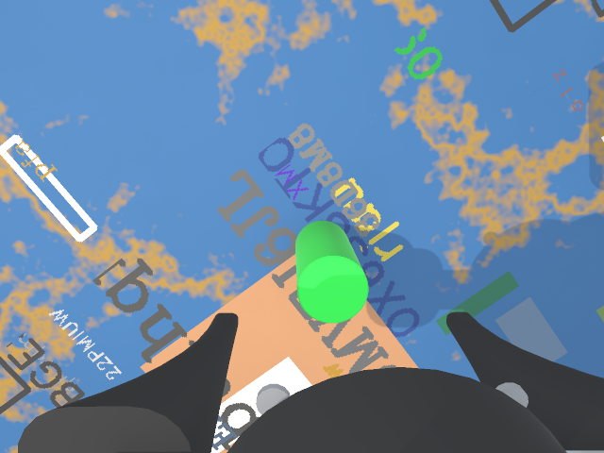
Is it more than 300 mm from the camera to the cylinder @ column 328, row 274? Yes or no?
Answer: No
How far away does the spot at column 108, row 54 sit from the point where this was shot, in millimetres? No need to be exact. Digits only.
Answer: 218
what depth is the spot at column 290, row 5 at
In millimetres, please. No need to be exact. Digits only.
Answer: 216
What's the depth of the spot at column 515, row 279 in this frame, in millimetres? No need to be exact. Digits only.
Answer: 246
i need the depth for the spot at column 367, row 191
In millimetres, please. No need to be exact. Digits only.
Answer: 234
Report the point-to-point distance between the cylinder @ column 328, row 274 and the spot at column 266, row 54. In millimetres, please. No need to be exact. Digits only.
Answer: 106
